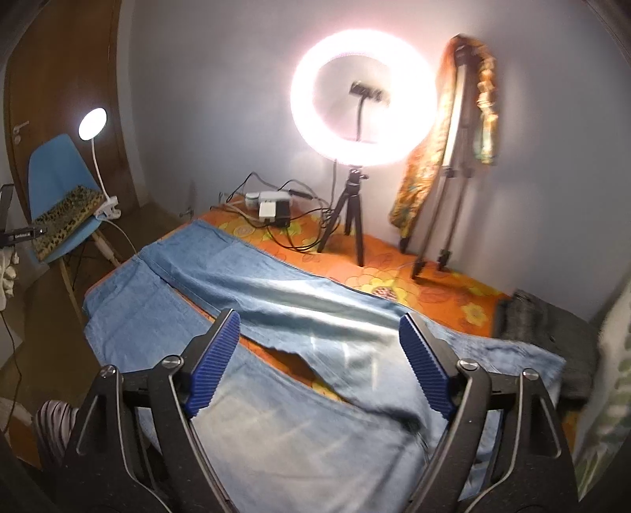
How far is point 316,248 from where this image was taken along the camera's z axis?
0.575 metres

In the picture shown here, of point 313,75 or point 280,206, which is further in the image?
point 280,206

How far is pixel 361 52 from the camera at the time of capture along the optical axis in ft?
1.112

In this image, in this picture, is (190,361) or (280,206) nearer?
(190,361)

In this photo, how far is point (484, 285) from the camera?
490 millimetres

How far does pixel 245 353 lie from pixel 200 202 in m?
0.764

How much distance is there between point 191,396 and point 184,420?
0.013 m

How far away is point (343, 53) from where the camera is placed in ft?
1.170

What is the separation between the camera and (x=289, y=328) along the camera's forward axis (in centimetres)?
39.8

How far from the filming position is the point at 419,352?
0.087 meters

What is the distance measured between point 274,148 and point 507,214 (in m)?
0.584

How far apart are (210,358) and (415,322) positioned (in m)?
0.087

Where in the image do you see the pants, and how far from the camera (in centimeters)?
[277,300], 44.6 centimeters

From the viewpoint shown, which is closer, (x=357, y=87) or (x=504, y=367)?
(x=504, y=367)

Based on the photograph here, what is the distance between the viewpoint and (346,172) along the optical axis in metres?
0.531

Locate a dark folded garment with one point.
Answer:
(553, 335)

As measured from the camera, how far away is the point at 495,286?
1.601 feet

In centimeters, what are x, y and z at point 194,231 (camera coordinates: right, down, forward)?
(-34.1, -6.2, 61.8)

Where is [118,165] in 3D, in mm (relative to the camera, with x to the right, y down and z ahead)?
(-1309, -582, 1121)
